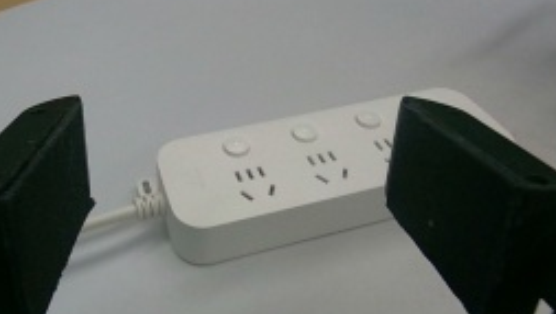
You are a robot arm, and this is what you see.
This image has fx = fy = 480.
Operator: What distance is the spot at pixel [205, 310] from the camera at?
a. 23 centimeters
b. 44 centimeters
Robot: a.
Operator: Tell me the distance from the camera to the spot at pixel [18, 233].
a. 4 centimeters
b. 7 centimeters
Robot: b.
Operator: Distance of the spot at pixel [258, 159] from the lens?
a. 57 centimeters
b. 27 centimeters
Robot: b.
Operator: Find the depth of the spot at pixel [308, 238].
a. 233 centimeters
b. 113 centimeters
c. 55 centimeters
d. 27 centimeters
Robot: d.
Operator: Compared with the spot at pixel [1, 31], is the spot at pixel [348, 137] farther from the camera?
a. Yes
b. No
Robot: b.
Operator: Estimate the camera's range to the spot at pixel [113, 279].
a. 24 centimeters
b. 38 centimeters
c. 62 centimeters
Robot: a.
